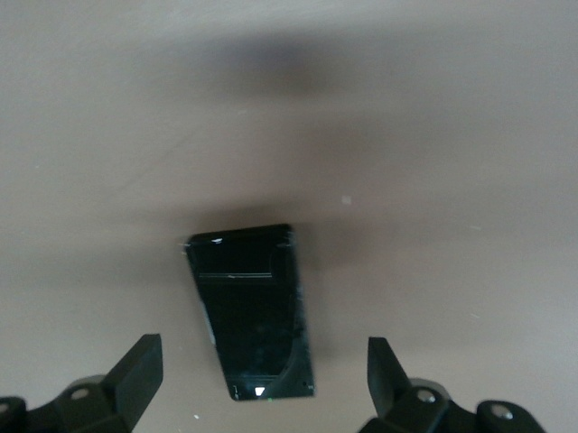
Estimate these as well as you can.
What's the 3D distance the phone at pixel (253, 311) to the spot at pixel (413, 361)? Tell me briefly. Between the phone at pixel (253, 311) and the spot at pixel (413, 361), the distance is 0.143 metres.
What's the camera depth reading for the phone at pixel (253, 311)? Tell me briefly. The estimated depth of the phone at pixel (253, 311) from the camera is 0.249 metres.
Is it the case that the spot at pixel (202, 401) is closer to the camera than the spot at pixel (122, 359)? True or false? False.
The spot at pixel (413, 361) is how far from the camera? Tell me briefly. The depth of the spot at pixel (413, 361) is 0.287 metres.
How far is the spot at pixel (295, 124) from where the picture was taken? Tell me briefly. Measured from the camera, the spot at pixel (295, 124) is 0.197 metres away.
